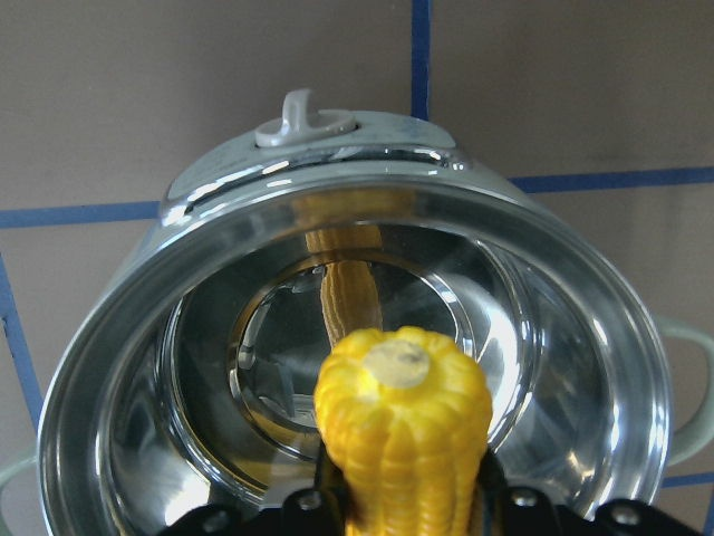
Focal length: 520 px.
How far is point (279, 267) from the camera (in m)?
0.248
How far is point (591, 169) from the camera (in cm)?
30.6
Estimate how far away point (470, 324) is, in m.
0.277
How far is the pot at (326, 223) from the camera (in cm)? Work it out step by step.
True size: about 18.5 cm
Edges: (87, 317), (636, 296)
Size in the image = sqrt((636 - 87)^2 + (317 - 296)^2) = 549 px
Depth = focal length * true size / size in the image = 520 * 18.5 / 549 = 17.5 cm
